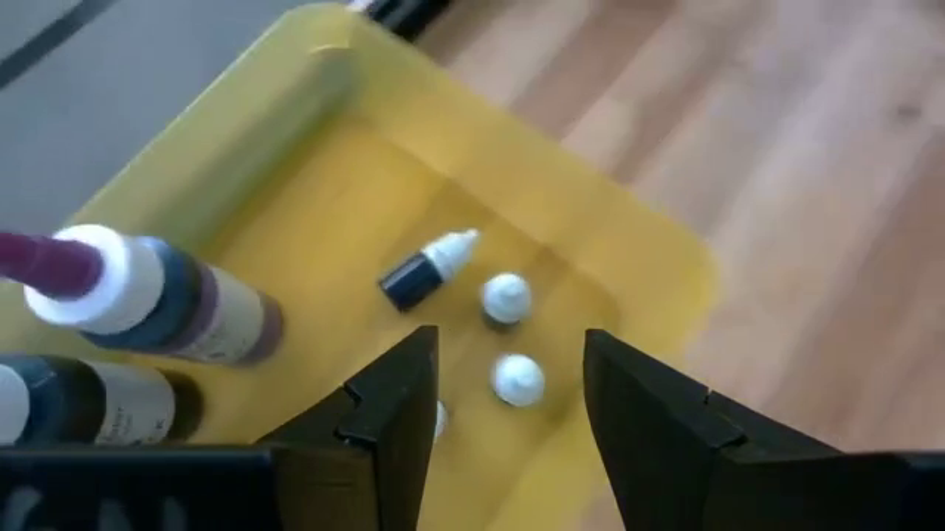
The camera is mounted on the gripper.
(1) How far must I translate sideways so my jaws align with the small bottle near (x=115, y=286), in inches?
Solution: 4.0 left
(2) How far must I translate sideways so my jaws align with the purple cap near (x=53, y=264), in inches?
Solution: 4.2 left
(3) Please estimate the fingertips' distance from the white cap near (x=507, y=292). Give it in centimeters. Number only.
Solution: 6.3
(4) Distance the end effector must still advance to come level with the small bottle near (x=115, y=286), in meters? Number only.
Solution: 0.014
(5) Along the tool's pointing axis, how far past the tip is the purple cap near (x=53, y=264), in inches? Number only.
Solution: 0.2
